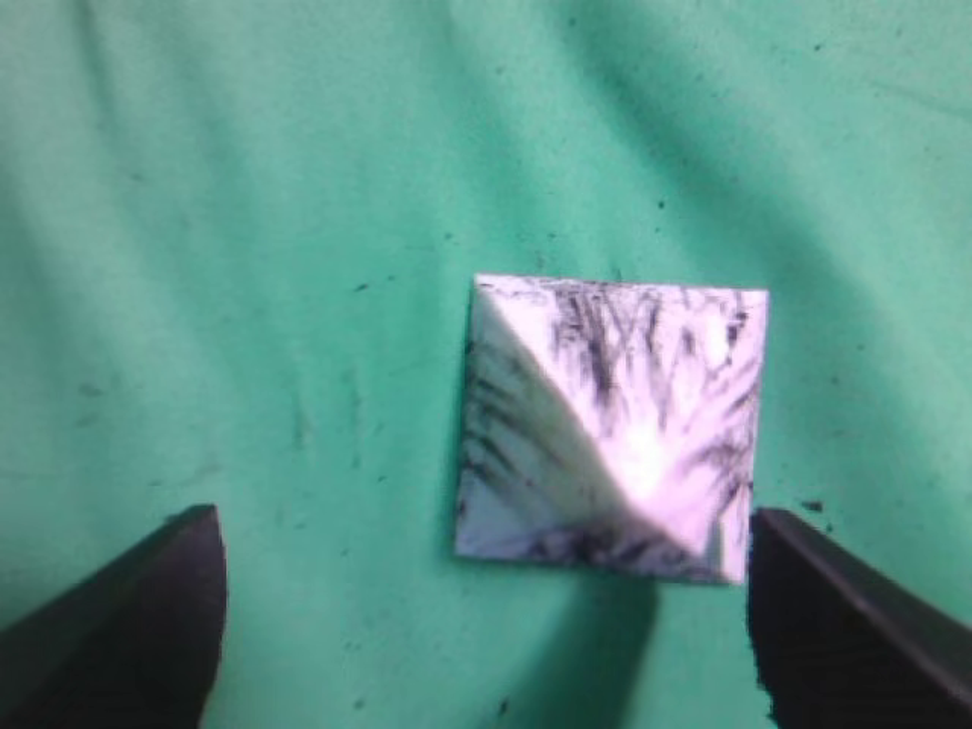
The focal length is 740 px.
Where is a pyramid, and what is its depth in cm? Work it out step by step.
Position in the image: (612, 395)
Opposite edges: (464, 413), (755, 438)
Size in pixels = sqrt((755 - 464)^2 + (438 - 413)^2) = 292 px
Physical size: about 6.0 cm
Distance from the camera = focal length * physical size / size in pixels = 740 * 6.0 / 292 = 15.2 cm
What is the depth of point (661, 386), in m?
0.150
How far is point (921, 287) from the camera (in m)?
0.162
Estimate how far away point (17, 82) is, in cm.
16.5
